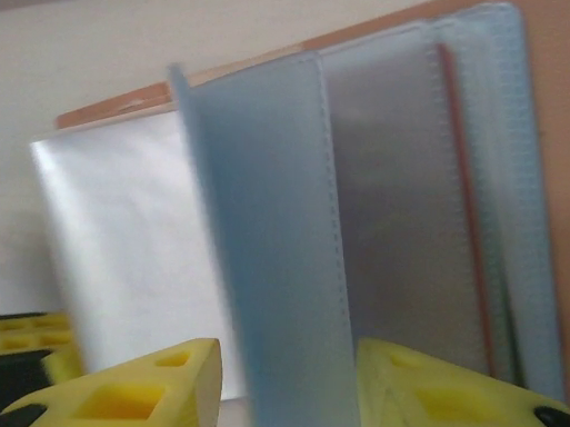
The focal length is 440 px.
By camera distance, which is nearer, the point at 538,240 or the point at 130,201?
the point at 538,240

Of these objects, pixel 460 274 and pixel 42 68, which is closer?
pixel 460 274

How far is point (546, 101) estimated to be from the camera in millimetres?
83

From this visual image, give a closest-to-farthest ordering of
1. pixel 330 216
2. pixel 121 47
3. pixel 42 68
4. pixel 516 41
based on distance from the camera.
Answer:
pixel 516 41
pixel 330 216
pixel 121 47
pixel 42 68

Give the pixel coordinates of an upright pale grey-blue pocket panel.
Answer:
[269, 259]

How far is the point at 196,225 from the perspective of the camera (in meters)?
0.125

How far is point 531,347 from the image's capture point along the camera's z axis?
0.097 metres

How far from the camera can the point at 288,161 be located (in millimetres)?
114

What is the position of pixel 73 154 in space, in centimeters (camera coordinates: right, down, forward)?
(-6.1, -1.7, 12.5)

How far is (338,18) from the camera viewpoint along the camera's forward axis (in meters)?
0.100

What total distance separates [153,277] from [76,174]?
1.48 inches

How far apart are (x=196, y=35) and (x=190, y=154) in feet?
0.110

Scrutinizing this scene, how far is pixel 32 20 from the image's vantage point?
0.159 meters

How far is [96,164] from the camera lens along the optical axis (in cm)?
12.5

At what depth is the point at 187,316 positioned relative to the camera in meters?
0.132

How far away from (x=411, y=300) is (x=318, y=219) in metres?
0.031

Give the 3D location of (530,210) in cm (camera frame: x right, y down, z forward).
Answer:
(5.1, -0.1, 9.0)

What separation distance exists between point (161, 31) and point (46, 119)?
0.246 ft

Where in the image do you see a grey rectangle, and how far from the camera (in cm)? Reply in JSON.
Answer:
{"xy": [402, 216], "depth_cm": 10.3}
